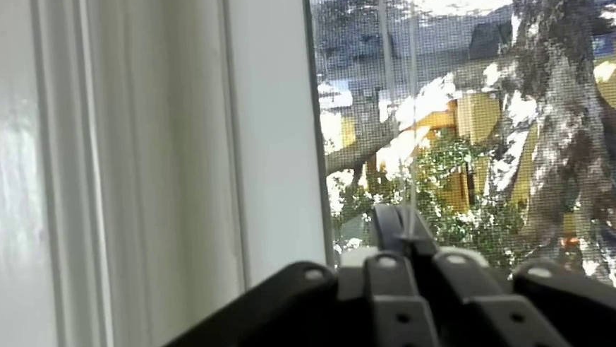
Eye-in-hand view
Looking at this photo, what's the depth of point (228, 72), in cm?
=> 22.2 cm
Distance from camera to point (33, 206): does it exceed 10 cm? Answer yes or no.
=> yes
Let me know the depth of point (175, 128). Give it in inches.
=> 8.6 in
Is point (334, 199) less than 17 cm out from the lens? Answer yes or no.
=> no
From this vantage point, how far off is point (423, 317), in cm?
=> 9.8 cm
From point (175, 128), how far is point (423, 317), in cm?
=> 14.9 cm
